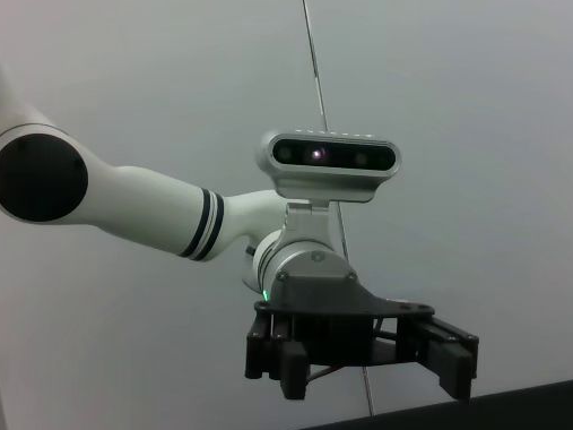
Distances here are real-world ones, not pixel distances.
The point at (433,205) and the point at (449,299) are 10.6 cm apart.
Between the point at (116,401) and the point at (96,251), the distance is 16.3 cm.
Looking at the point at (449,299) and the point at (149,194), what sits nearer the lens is the point at (149,194).
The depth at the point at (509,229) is 74.7 cm.
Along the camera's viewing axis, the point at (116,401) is 75.7 cm out.
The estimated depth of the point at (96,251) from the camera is 73.9 cm.
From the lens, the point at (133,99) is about 72.5 cm away.
